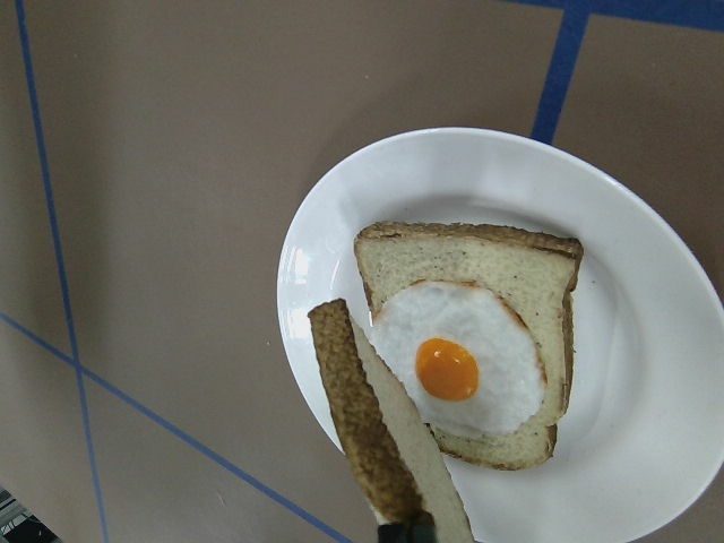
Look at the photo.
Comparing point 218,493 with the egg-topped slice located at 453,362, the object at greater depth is point 218,493.
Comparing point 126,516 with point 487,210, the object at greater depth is point 126,516.
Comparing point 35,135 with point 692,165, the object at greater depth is point 35,135.
